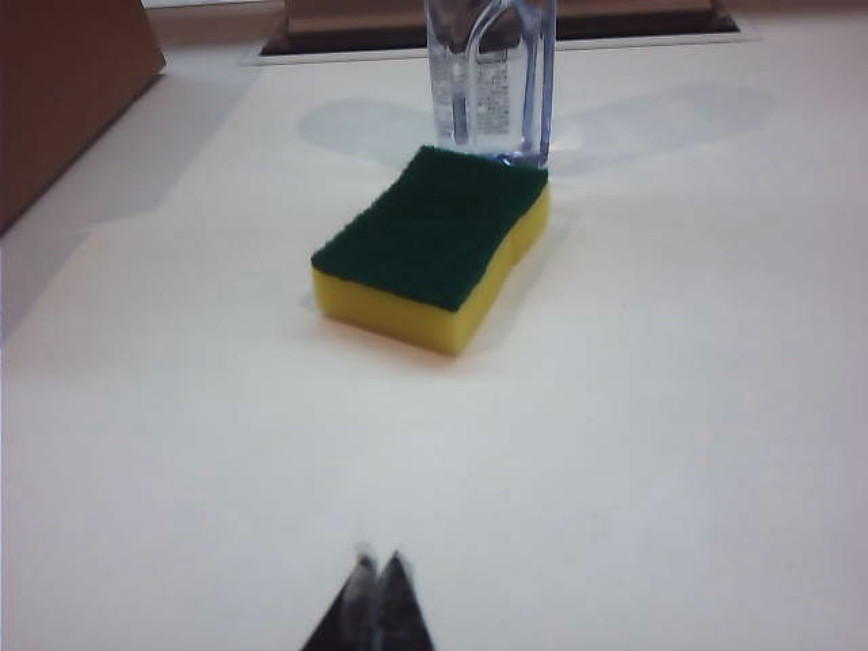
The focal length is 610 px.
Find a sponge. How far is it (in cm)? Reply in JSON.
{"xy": [414, 271], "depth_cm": 24.8}
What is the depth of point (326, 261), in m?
0.256
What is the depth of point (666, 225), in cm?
30.4
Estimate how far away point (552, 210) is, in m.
0.320
